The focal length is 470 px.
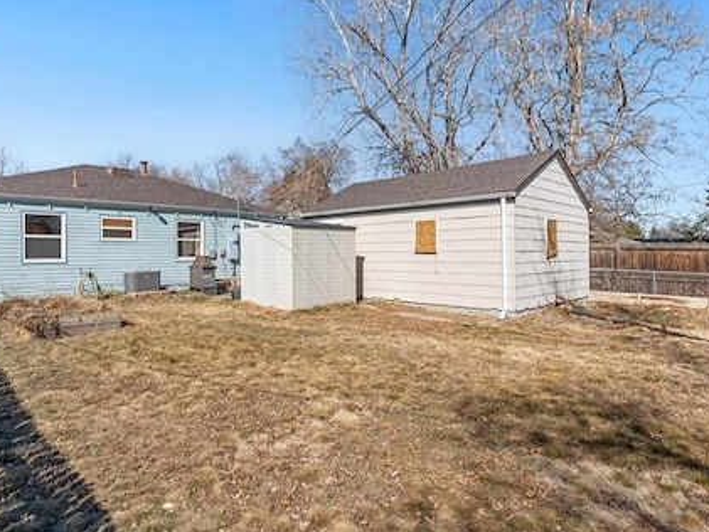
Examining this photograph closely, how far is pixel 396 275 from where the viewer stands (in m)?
11.3

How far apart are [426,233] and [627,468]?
7.65 meters

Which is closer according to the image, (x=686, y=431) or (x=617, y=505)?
(x=617, y=505)

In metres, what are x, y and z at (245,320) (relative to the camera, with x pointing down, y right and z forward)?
(1.04, -2.12, 8.85)

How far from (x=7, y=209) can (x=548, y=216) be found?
13.0 metres

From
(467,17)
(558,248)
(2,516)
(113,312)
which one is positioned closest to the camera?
(2,516)

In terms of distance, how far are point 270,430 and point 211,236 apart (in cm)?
1213

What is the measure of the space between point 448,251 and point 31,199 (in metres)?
10.3

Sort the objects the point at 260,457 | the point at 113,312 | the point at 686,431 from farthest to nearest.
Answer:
the point at 113,312 > the point at 686,431 > the point at 260,457

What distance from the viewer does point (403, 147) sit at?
20.8 m

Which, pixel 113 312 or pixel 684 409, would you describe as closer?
pixel 684 409

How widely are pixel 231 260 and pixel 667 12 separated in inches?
682

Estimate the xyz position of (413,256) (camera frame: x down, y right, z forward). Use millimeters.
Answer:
(-231, 1339, 10972)

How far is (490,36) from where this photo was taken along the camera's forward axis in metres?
18.8

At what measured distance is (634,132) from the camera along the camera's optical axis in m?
17.3

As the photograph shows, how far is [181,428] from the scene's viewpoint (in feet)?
12.3

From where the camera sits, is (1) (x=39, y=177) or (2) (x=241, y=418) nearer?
(2) (x=241, y=418)

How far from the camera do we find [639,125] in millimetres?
17195

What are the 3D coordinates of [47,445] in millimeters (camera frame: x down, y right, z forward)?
(1311, -2253, 3327)

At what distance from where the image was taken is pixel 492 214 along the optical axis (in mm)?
9541

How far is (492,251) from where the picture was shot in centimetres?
959

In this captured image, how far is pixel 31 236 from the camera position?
11381mm

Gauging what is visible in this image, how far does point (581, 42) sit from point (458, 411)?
58.7 ft
